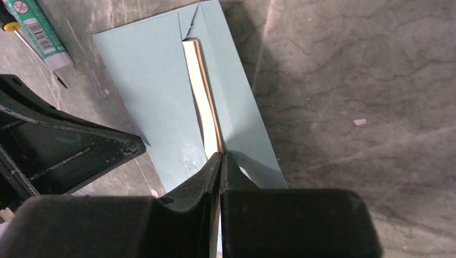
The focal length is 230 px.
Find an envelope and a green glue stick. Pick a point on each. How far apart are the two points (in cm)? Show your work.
Envelope: pixel (140, 47), depth ≈ 14.5 cm
Green glue stick: pixel (26, 11), depth ≈ 19.0 cm
Difference across the image ≈ 12.0 cm
Depth difference = 19.0 − 14.5 = 4.5 cm
Straight-line distance = √(difference across the image² + depth difference²) = √(12.0² + 4.5²) = 12.8 cm
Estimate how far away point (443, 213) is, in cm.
9.2
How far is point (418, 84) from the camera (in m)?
0.076
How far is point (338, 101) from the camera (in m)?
0.094
